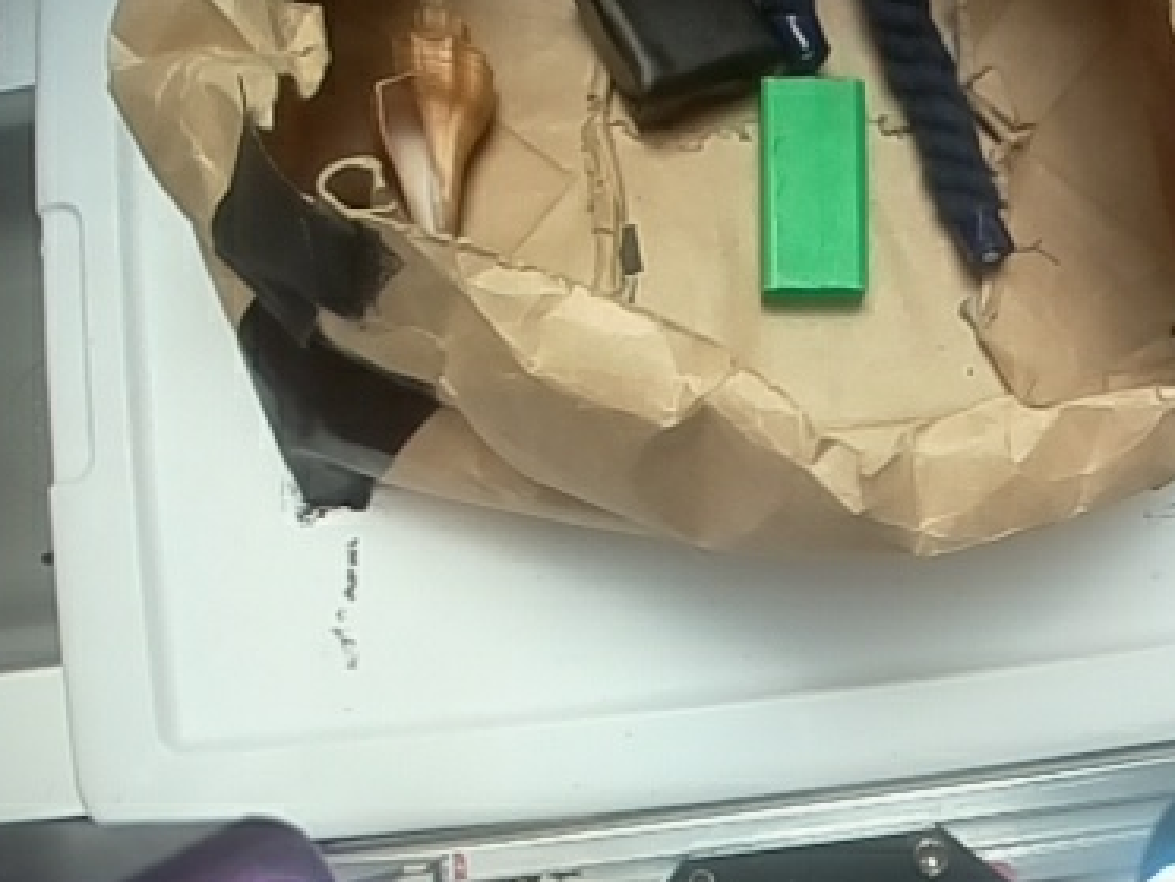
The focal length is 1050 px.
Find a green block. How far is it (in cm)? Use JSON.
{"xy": [816, 184], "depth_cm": 28.5}
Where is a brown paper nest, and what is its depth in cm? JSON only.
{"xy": [699, 425], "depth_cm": 18.5}
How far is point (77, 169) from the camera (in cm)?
29.9
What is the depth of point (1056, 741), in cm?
28.2
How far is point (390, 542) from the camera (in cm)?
28.8
